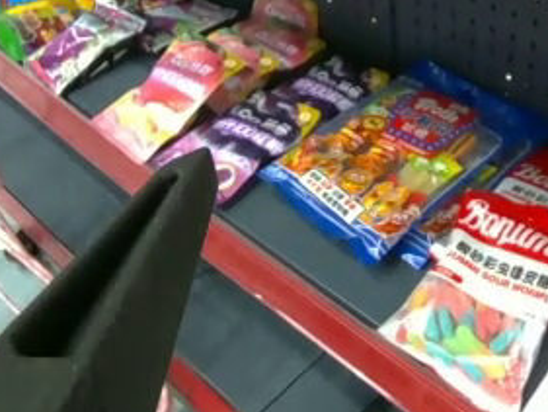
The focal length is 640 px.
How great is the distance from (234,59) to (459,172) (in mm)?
316

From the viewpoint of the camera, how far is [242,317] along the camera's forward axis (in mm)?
1039

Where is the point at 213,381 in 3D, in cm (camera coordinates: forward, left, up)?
(98.8, 8.0, -25.7)

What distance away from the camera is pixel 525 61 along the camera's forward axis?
60.7cm

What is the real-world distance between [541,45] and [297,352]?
0.585 meters

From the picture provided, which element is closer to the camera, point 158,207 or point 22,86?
point 158,207

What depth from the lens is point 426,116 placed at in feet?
2.115

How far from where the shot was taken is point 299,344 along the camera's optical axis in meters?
0.984

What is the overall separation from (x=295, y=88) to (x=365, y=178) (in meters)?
0.195

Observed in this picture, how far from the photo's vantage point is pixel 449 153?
60.7 cm

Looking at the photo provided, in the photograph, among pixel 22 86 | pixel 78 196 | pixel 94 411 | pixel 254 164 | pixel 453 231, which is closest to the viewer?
pixel 94 411

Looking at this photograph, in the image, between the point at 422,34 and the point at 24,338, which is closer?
the point at 24,338

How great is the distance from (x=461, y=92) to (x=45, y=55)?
52.3cm

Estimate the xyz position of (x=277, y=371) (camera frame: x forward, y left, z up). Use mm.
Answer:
(968, -12, -243)

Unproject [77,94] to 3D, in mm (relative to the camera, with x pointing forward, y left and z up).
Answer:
(844, 228, 134)

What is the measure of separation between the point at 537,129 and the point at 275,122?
0.279 metres

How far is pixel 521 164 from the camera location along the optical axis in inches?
23.86

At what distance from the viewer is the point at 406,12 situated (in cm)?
69.7

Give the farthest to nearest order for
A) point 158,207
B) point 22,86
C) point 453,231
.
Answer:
point 22,86
point 453,231
point 158,207

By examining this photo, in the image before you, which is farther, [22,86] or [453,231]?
[22,86]

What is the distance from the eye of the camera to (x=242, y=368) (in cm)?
98.8

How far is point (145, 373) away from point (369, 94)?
64.3 centimetres

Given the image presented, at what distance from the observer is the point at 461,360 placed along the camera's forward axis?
18.73 inches
